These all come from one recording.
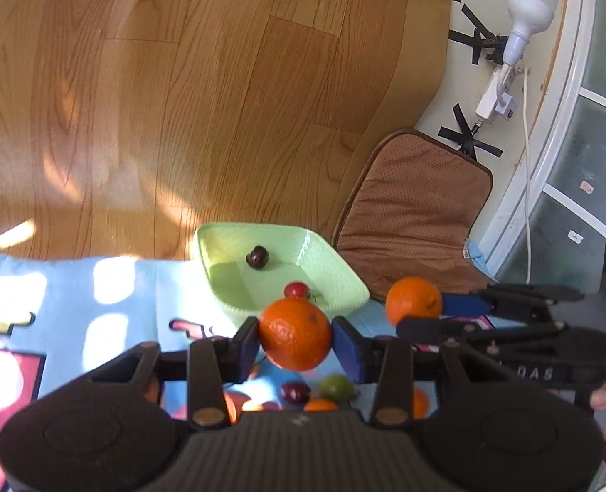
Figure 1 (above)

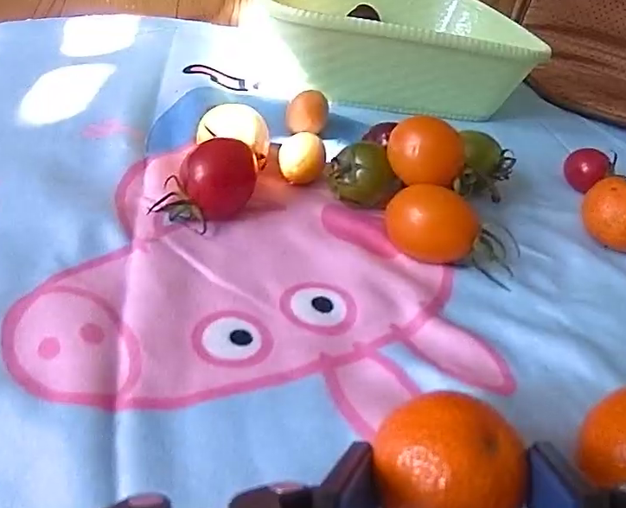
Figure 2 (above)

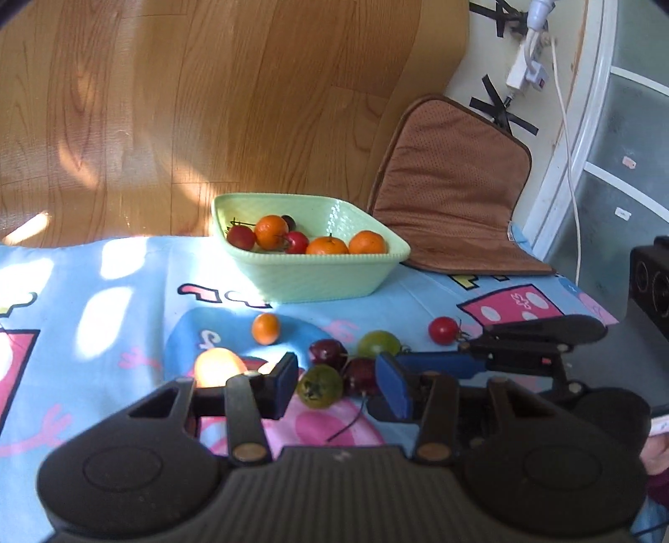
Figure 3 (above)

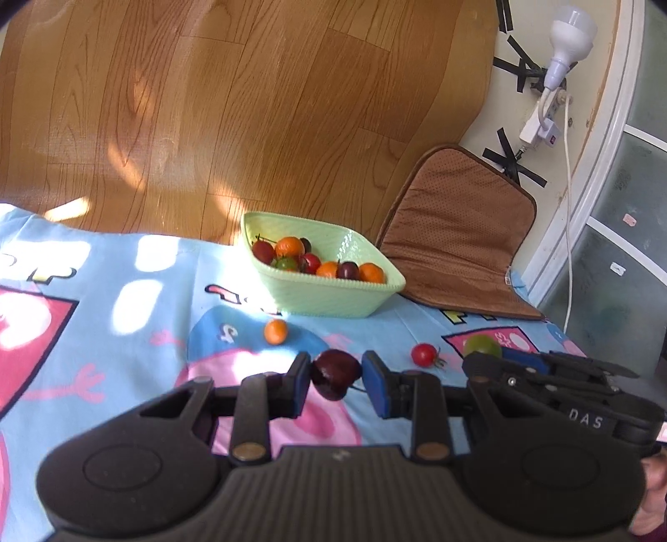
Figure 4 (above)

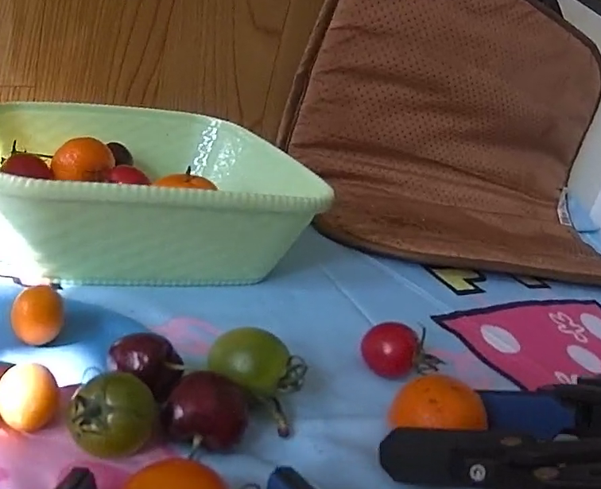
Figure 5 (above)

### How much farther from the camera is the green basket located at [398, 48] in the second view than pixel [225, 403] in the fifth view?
14.7 cm.

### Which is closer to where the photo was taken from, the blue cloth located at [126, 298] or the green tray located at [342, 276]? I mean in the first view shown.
The blue cloth.

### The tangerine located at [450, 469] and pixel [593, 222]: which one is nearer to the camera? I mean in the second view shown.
The tangerine located at [450, 469].

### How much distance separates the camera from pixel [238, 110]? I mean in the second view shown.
Approx. 26.9 cm.

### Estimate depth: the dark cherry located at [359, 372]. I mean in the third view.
Approx. 18.9 cm.

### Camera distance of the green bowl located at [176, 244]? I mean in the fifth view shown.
Approx. 26.1 cm.

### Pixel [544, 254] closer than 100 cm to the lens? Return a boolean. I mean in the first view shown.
True

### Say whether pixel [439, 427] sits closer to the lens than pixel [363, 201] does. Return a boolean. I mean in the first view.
True

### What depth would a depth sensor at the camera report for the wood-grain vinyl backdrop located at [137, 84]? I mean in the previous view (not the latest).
Approx. 26.6 cm.

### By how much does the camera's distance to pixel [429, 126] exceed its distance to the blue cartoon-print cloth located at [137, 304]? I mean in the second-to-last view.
Approx. 17.5 cm.

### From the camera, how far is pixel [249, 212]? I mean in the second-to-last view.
Approx. 38.6 cm.

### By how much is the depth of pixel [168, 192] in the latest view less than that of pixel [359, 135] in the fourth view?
16.3 cm.

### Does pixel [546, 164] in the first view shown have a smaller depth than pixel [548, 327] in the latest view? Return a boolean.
False

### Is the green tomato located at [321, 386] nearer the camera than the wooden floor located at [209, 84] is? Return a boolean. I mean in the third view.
True

